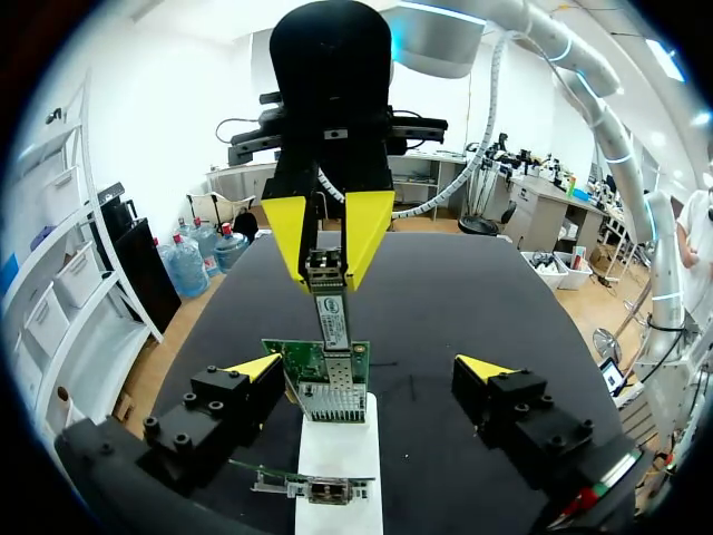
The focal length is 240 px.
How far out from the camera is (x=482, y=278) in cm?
43.1

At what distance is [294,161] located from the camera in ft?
0.379

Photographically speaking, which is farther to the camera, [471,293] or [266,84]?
[266,84]

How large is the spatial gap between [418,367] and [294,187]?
25.7cm

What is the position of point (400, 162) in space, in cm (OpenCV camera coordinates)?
(37.7, -126.8, 246.8)

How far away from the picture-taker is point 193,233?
4.746 feet

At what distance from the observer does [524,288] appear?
0.405 m

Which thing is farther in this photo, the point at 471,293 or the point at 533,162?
the point at 533,162

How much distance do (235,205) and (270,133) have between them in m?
1.972

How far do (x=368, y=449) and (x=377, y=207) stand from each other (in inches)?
8.83

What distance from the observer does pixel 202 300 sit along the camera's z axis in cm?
139.8

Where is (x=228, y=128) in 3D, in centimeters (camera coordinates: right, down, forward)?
(-175.4, -181.8, 216.5)

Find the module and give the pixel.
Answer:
(330, 310)

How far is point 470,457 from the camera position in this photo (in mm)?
173

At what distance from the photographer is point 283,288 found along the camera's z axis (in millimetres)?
401

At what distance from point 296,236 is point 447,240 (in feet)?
1.694

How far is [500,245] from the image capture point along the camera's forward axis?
1.785ft

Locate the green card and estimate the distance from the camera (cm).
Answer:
(328, 378), 15.1 cm

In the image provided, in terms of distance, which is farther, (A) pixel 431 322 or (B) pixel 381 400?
(A) pixel 431 322
